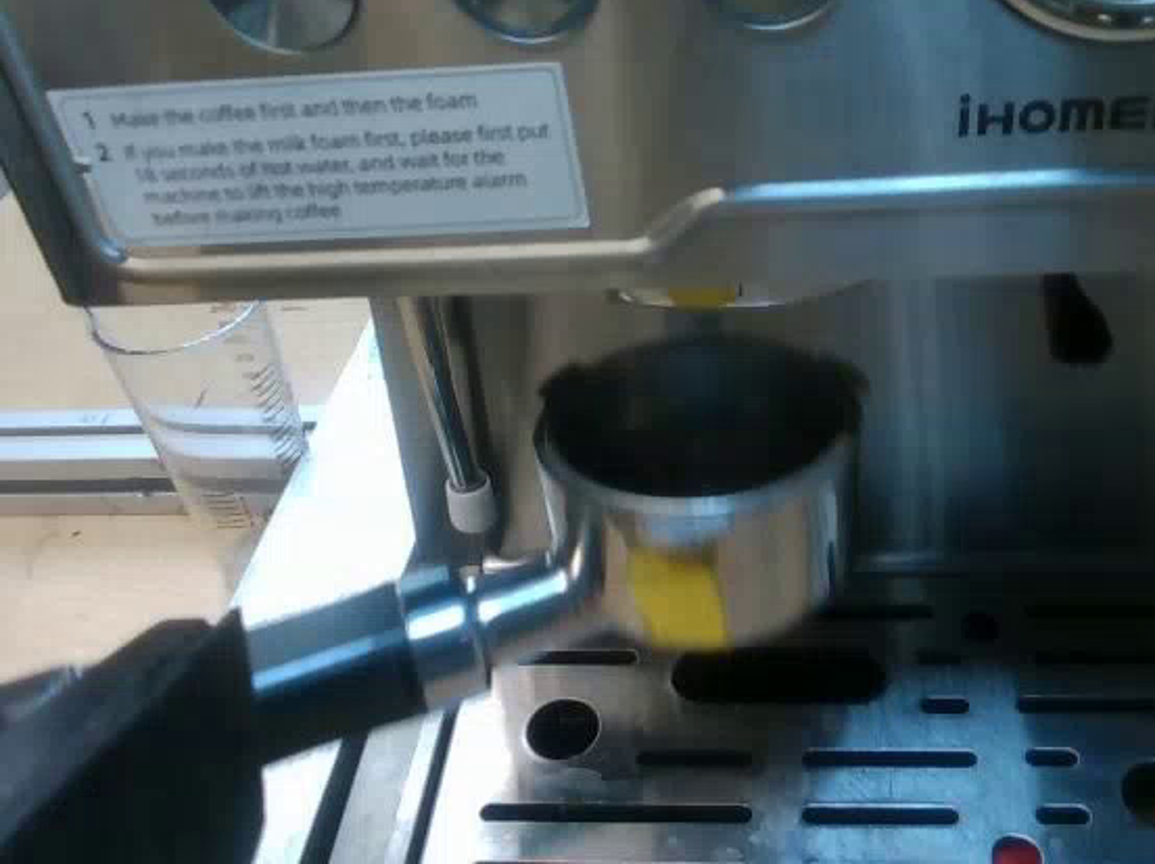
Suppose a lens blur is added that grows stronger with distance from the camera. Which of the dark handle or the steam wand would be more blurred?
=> the steam wand
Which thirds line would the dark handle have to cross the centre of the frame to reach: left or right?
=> right
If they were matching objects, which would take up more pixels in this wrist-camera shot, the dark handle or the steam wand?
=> the dark handle
